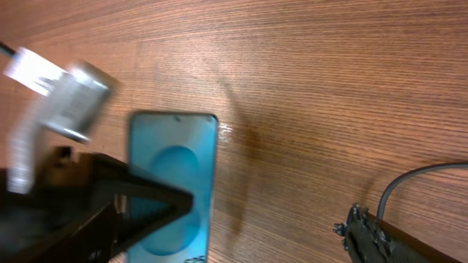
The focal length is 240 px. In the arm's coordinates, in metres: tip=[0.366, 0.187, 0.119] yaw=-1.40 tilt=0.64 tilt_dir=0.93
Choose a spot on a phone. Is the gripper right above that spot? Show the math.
Phone: pixel (172, 136)
Spot straight below the gripper: (298, 173)
Error right in the image ≈ -0.076 m
Error up in the image ≈ 0.032 m
Image right, in the arm's axes = (cos(yaw), sin(yaw)) = (cos(-1.40), sin(-1.40)) = (0.170, -0.985)
Image up, in the arm's axes = (-sin(yaw), cos(yaw)) = (0.985, 0.170)
Move = error right × image right + error up × image up = -0.076 × (0.170, -0.985) + 0.032 × (0.985, 0.170) = (0.019, 0.080) m
Target = tip + move = (0.366, 0.187) + (0.019, 0.080) = (0.385, 0.267) m
Length of the move = √(0.019² + 0.080²) = 0.082 m
Lined up (within 0.02 m)? 0.082 ≥ 0.02, so no
